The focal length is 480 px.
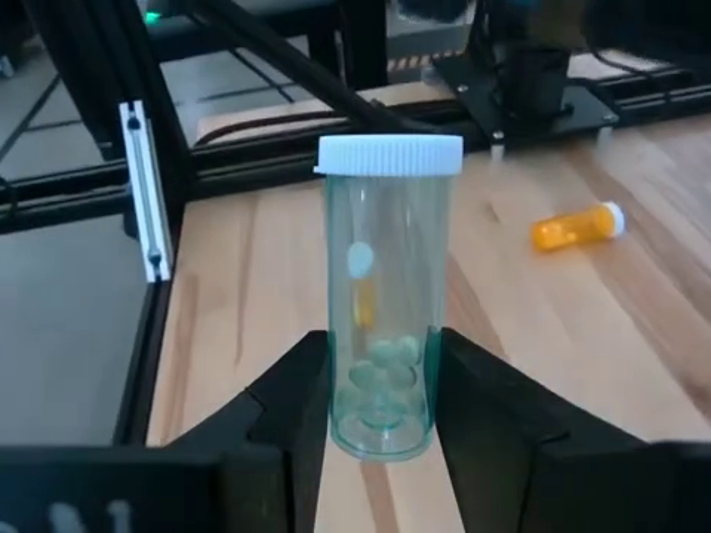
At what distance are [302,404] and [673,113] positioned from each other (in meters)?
0.555

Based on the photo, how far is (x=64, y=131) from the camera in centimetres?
239.1

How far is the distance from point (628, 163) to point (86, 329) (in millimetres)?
1523

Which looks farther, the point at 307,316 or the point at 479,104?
the point at 479,104

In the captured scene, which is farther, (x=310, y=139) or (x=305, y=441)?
(x=310, y=139)

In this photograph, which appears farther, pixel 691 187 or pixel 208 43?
pixel 208 43

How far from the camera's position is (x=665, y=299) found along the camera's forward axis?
13.13 inches

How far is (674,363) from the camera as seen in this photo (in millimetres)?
299

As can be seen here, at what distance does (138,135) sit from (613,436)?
414 mm

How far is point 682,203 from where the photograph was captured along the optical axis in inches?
15.81

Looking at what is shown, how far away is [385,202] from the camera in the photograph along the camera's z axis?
87mm

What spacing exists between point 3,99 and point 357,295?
352.5 cm

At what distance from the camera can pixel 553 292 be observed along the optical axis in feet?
1.139

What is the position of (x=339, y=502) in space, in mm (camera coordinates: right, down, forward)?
(-9, 127, 255)

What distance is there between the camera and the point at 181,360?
33.1cm

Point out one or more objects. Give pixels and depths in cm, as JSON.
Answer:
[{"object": "small orange bottle", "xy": [575, 227], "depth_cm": 37.1}, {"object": "teal-green medicine bottle", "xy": [387, 296], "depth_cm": 9.2}]

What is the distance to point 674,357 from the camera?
302mm

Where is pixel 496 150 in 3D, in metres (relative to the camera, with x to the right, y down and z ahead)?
(0.133, -0.110, 0.461)
